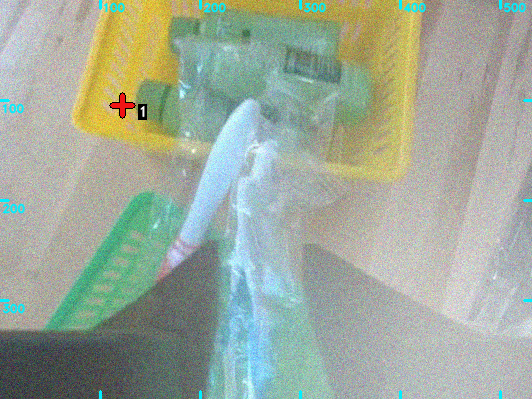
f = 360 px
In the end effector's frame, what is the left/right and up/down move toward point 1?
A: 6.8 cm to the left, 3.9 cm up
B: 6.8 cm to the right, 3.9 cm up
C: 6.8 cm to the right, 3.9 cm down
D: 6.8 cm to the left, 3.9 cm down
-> A
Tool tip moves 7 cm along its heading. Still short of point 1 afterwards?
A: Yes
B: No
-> A
